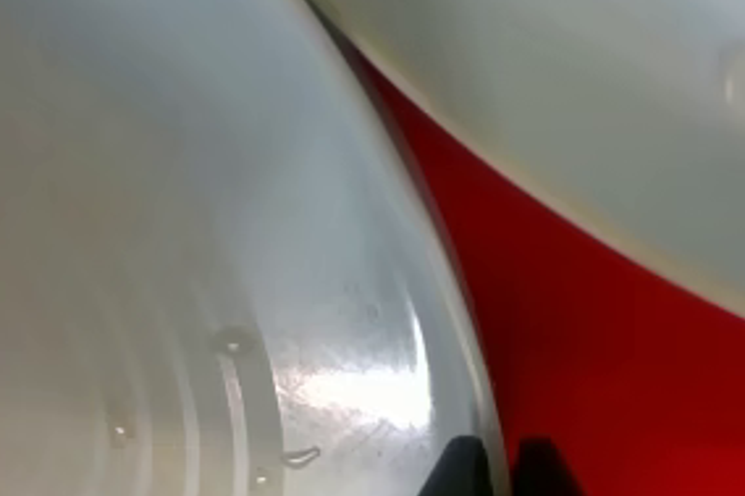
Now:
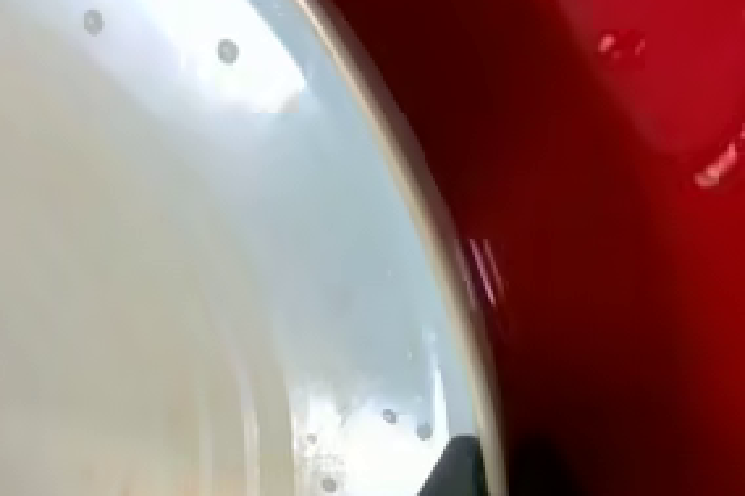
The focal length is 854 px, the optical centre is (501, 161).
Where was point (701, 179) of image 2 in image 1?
moved
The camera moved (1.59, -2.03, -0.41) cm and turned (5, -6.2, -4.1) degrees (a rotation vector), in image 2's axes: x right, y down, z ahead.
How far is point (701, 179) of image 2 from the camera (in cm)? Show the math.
In image 1: it moved, so can't triangulate
Depth by eye ≈ 8.8 cm
